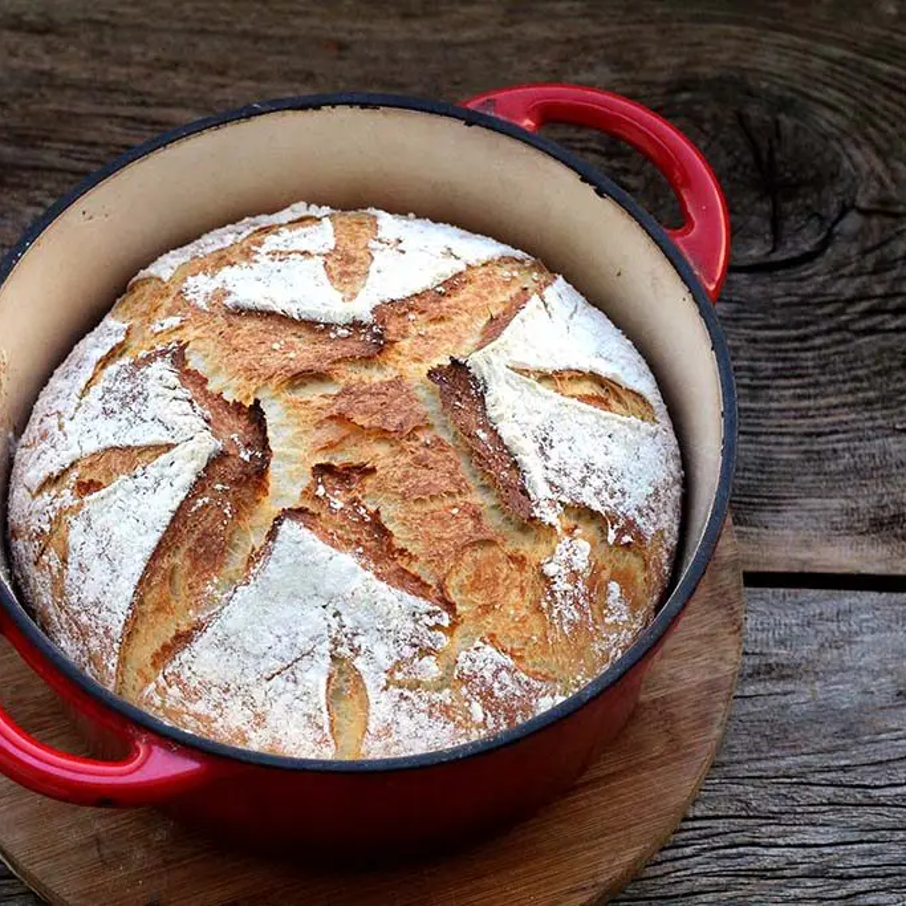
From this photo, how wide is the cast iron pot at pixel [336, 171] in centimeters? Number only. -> 25.1
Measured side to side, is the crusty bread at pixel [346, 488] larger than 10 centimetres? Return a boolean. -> true
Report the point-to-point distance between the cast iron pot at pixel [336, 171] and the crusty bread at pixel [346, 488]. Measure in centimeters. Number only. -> 14.0
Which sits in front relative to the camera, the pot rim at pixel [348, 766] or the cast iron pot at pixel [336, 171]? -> pot rim
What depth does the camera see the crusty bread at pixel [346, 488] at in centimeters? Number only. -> 68.9
